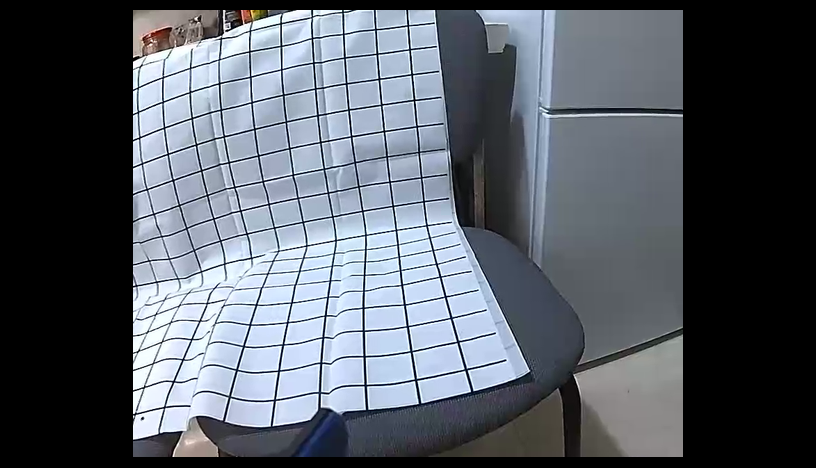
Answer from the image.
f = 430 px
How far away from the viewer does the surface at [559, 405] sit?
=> Around 835 mm.
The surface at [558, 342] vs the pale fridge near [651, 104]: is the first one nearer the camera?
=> Yes.
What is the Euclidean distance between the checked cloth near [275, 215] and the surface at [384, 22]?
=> ~319 mm
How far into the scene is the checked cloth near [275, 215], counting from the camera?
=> It's about 632 mm away.
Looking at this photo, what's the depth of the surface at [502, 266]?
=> About 515 mm from the camera.
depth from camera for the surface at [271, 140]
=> I'd say 587 mm.
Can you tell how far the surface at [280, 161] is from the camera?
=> It's roughly 598 mm from the lens.
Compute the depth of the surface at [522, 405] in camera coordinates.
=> The depth is 346 mm.
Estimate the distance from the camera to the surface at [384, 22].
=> Roughly 576 mm.
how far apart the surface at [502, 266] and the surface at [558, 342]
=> Straight line: 147 mm.
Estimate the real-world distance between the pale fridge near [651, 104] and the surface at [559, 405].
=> Around 648 mm.
